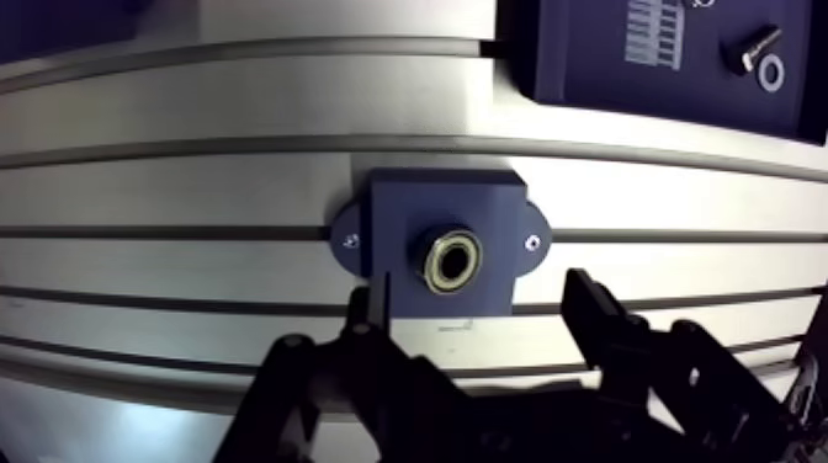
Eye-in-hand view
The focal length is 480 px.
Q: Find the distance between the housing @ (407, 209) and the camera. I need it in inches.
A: Roughly 8.9 in.
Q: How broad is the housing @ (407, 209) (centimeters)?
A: Around 7.8 cm, I'd say.
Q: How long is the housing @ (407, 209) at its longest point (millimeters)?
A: It's about 118 mm long.
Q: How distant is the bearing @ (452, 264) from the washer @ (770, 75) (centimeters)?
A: My estimate is 23.1 cm.
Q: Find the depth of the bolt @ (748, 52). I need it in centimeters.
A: 19.2 cm from the camera.
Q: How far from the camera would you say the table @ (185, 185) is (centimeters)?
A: Around 24.3 cm.
